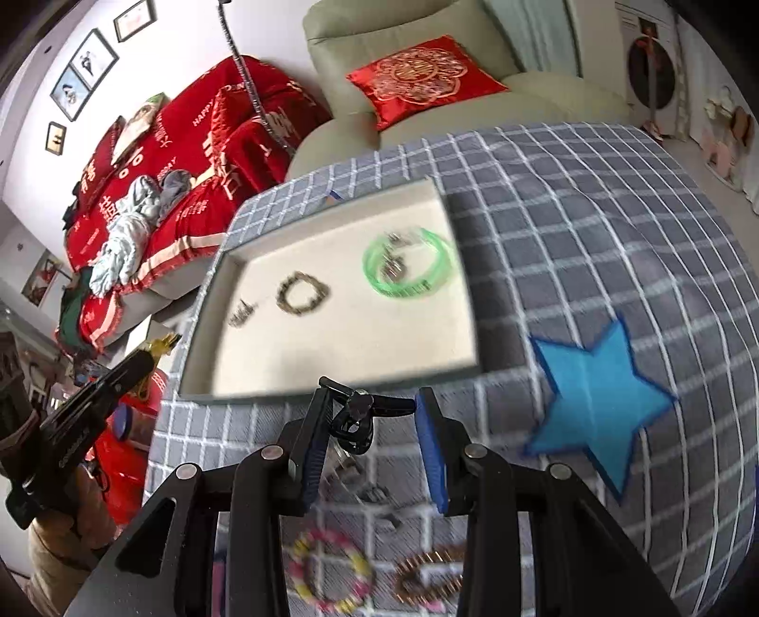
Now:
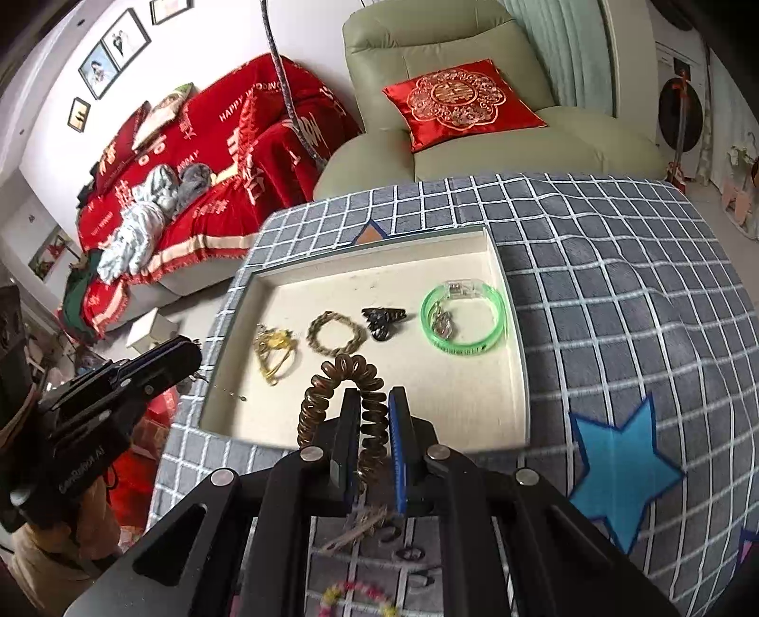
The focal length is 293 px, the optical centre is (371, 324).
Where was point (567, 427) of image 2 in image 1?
[528, 351]
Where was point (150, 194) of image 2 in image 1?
[133, 205]
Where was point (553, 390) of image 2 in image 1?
[508, 314]
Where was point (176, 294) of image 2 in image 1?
[168, 298]
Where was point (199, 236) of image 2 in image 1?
[184, 238]
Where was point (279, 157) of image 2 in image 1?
[251, 151]
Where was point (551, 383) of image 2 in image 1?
[505, 308]
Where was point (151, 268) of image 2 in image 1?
[140, 276]
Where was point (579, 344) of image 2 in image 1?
[533, 269]
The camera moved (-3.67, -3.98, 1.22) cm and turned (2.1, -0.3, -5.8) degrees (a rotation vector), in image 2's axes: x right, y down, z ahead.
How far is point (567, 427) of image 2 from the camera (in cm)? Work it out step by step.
Match in image 1: (528, 351)
Lens distortion: too large to triangulate
Depth by eye ≈ 17.2 cm
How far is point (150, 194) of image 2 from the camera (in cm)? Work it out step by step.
Match in image 1: (133, 205)
Lens distortion: too large to triangulate
Depth by eye ≈ 115.4 cm
